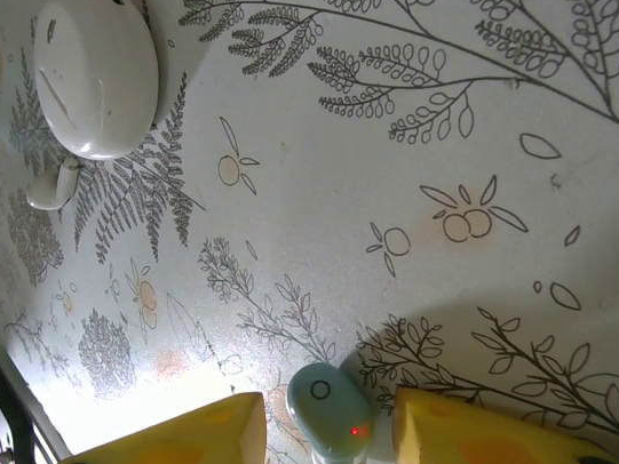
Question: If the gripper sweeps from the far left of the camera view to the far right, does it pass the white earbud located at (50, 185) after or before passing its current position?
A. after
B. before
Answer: B

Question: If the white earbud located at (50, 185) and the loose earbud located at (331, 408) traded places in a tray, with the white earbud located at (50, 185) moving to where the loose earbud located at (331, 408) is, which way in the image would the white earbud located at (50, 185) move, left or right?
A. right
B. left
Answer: A

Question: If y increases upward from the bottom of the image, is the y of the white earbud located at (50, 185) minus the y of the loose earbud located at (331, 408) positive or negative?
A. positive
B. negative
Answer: A

